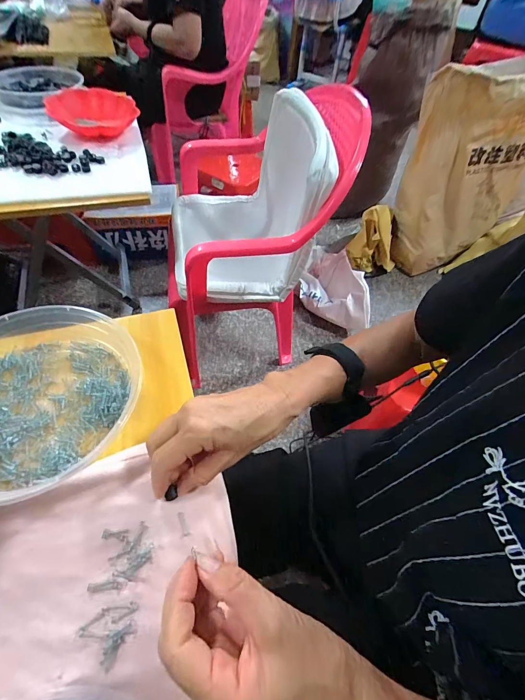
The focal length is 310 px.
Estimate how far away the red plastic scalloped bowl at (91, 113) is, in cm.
78.2
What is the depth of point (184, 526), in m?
0.28
